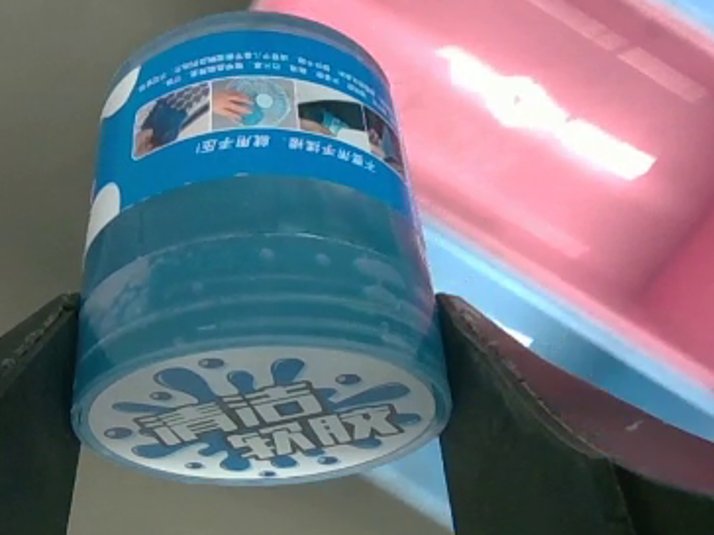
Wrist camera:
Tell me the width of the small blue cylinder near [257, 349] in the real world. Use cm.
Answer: Something like 5.6 centimetres.
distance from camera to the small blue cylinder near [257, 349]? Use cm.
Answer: 10.5 centimetres or so.
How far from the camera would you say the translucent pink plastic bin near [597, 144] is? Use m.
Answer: 0.259 metres, roughly.
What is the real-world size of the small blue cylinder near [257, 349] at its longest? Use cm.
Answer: Around 8.7 centimetres, longest side.
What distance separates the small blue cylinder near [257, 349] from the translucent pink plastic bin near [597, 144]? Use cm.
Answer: 19.7 centimetres or so.
